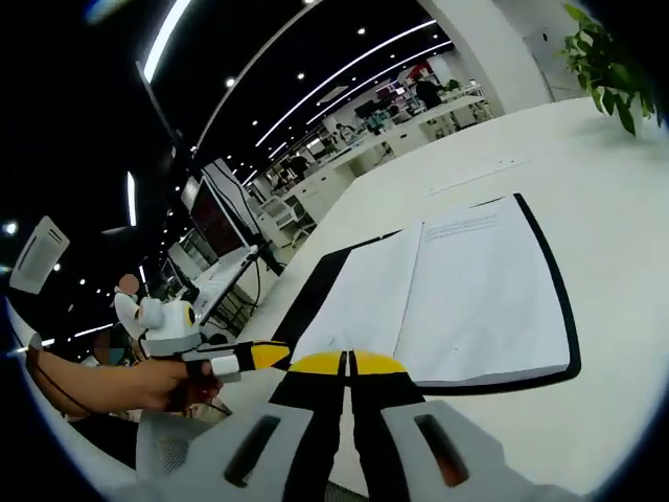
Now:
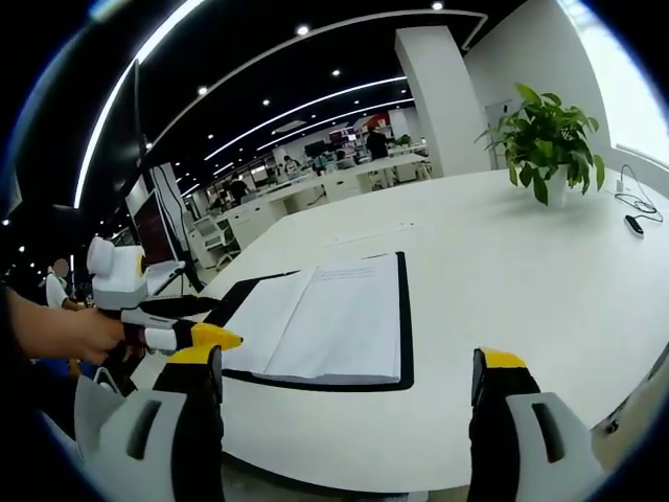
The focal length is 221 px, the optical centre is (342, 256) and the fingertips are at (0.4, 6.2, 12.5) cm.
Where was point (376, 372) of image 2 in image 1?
[545, 363]
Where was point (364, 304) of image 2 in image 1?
[503, 263]
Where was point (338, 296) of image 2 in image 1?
[465, 255]
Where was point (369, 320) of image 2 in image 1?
[518, 284]
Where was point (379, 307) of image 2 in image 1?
[524, 265]
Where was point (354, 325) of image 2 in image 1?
[501, 293]
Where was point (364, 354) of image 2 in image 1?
[525, 333]
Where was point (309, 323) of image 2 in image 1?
[439, 297]
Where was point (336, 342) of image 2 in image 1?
[481, 320]
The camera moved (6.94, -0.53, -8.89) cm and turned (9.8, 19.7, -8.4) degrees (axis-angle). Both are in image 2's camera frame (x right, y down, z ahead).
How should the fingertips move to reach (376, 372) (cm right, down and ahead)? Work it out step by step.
Same point in image 1: (545, 363)
Lens distortion: too large to triangulate
Depth ≈ 22.2 cm
Right of the camera ≈ 3.8 cm
Down from the camera ≈ 13.0 cm
From the fingertips = (right, down, depth) - fingertips = (3.8, 13.0, 22.2) - (0.4, 6.2, 12.5) = (3.4, 6.8, 9.7) cm
If I closed now, would that point be between the fingertips? no
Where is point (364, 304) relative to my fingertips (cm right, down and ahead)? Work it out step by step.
Same point in image 1: (503, 263)
Lens distortion: too large to triangulate
Depth ≈ 34.6 cm
Right of the camera ≈ 3.4 cm
Down from the camera ≈ 7.7 cm
From the fingertips = (right, down, depth) - fingertips = (3.4, 7.7, 34.6) - (0.4, 6.2, 12.5) = (3.0, 1.5, 22.1) cm
If I closed now, would that point be between the fingertips? no
